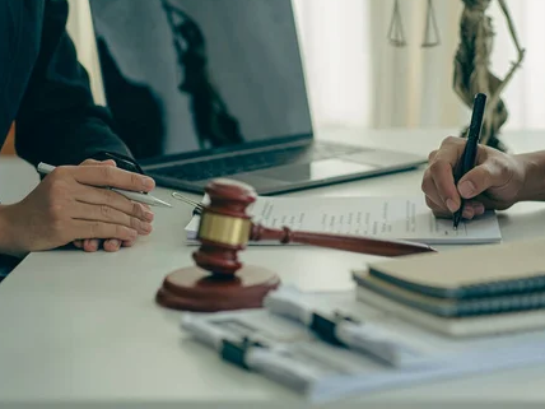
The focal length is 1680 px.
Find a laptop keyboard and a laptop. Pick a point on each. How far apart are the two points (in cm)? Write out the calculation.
Laptop keyboard: at (255, 161), depth: about 200.2 cm
Laptop: at (219, 89), depth: about 209.7 cm
Difference across the image: about 10.1 cm
Depth difference = 209.7 - 200.2 = 9.5 cm
Total distance = sqrt(difference across the image^2 + depth difference^2) = sqrt(10.1^2 + 9.5^2) = 13.9 cm
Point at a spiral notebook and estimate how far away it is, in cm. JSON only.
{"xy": [521, 300], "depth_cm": 128.3}
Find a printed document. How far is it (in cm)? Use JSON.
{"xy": [369, 218], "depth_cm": 166.5}
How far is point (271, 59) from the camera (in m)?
2.174
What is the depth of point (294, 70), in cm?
219.4
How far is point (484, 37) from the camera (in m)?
1.999
